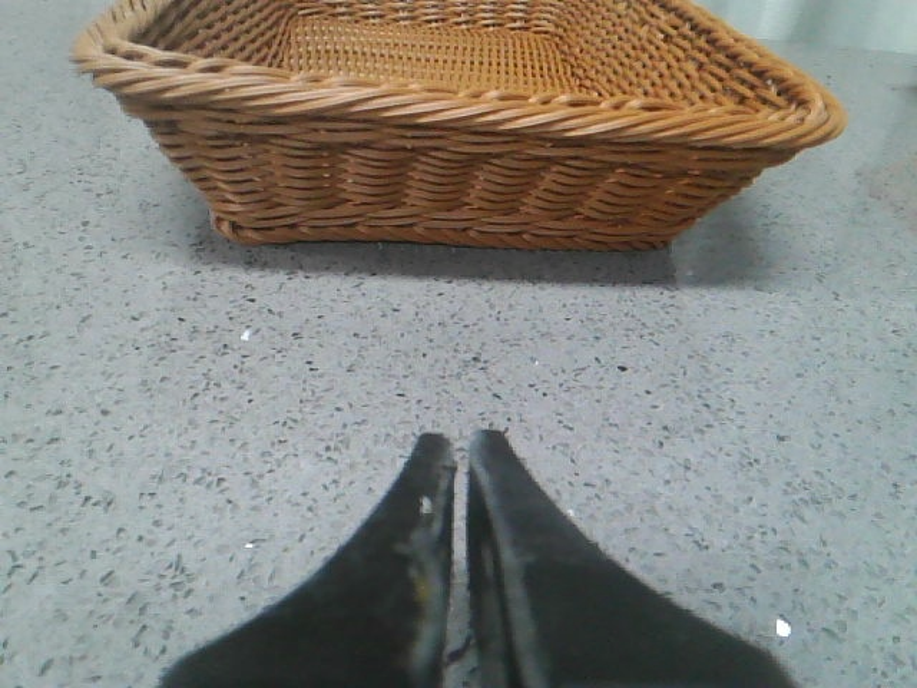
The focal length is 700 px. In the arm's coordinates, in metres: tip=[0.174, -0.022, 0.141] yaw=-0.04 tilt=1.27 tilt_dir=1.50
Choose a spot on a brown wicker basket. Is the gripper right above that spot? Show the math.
Brown wicker basket: pixel (459, 159)
Where the gripper would land: (428, 637)
Offset right in the image ≈ 0.000 m
Offset up in the image ≈ 0.128 m
Image right, in the arm's axes = (cos(yaw), sin(yaw)) = (cos(-0.04), sin(-0.04)) = (0.999, -0.040)
Image up, in the arm's axes = (-sin(yaw), cos(yaw)) = (0.040, 0.999)
Move = offset right · image right + offset up · image up = 0.000 · (0.999, -0.040) + 0.128 · (0.040, 0.999) = (0.005, 0.128) m
Goal = tip + move = (0.174, -0.022) + (0.005, 0.128) = (0.179, 0.106) m
Length of the move = √(0.005² + 0.128²) = 0.128 m
Lined up (within 0.02 m)? 0.128 ≥ 0.02, so no
